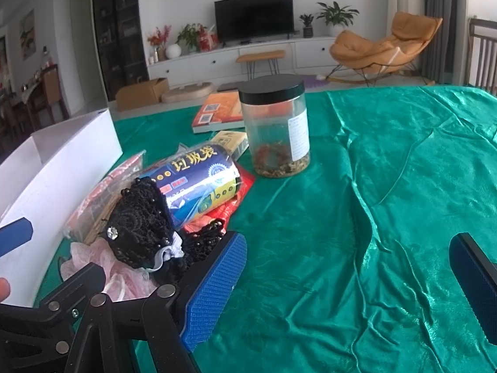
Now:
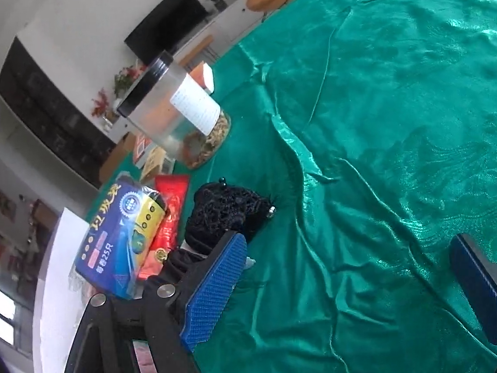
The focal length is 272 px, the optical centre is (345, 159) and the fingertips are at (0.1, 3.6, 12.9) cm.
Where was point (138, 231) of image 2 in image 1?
[211, 197]
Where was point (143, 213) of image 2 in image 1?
[223, 187]
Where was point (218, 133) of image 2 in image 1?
[300, 164]
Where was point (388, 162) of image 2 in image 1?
[425, 257]
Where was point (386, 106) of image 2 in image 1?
[435, 223]
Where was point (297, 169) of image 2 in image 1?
[362, 231]
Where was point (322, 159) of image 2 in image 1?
[382, 233]
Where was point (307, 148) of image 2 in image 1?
[374, 220]
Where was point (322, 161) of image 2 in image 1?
[382, 234]
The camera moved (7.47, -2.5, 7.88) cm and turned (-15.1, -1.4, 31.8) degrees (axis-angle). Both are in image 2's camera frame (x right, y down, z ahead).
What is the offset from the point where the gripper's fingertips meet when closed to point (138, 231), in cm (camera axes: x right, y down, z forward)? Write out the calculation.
In image 1: (211, 197)
Lens distortion: too large to triangulate
Depth ≈ 17.9 cm
Right of the camera ≈ -18.0 cm
Down from the camera ≈ 6.2 cm
From the fingertips = (right, down, depth) − fingertips = (-18.0, 6.2, 17.9) − (0.1, 3.6, 12.9) = (-18.1, 2.6, 5.0) cm
If I closed now, would that point be between the fingertips? no
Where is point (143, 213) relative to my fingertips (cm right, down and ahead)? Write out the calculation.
In image 1: (223, 187)
Lens distortion: too large to triangulate
Depth ≈ 18.6 cm
Right of the camera ≈ -17.7 cm
Down from the camera ≈ 4.7 cm
From the fingertips = (right, down, depth) − fingertips = (-17.7, 4.7, 18.6) − (0.1, 3.6, 12.9) = (-17.8, 1.1, 5.7) cm
If I closed now, would that point be between the fingertips? no
